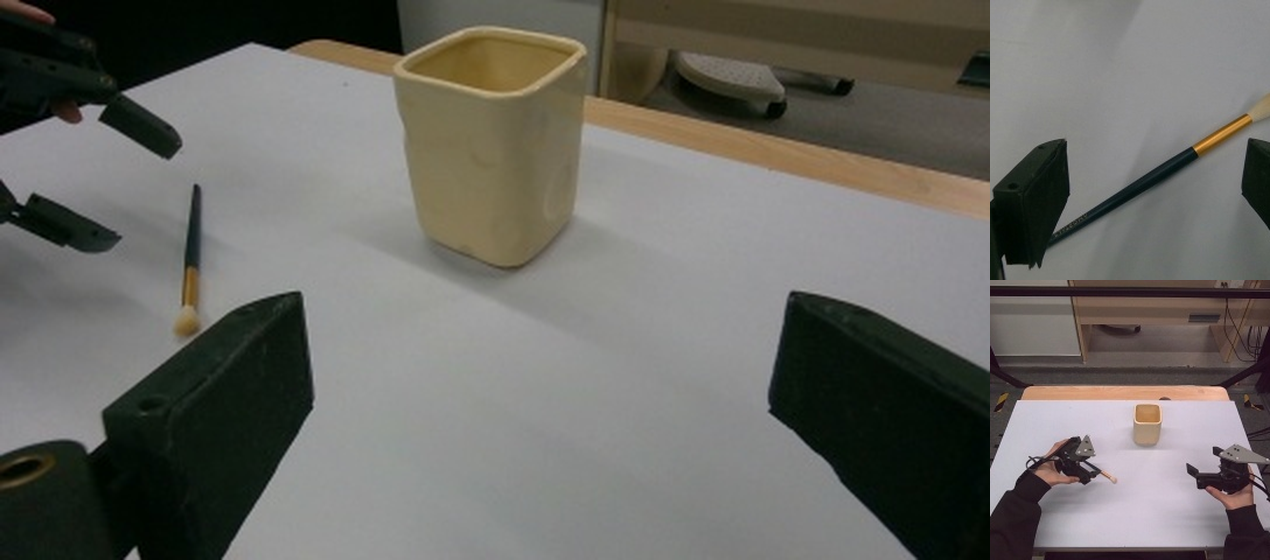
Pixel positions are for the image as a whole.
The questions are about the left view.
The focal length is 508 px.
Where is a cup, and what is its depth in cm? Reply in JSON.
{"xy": [495, 140], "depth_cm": 23.5}
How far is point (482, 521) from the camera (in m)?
0.195
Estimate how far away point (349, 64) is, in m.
0.605
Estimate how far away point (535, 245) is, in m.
0.293
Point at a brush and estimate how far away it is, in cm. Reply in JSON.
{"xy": [190, 264], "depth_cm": 30.7}
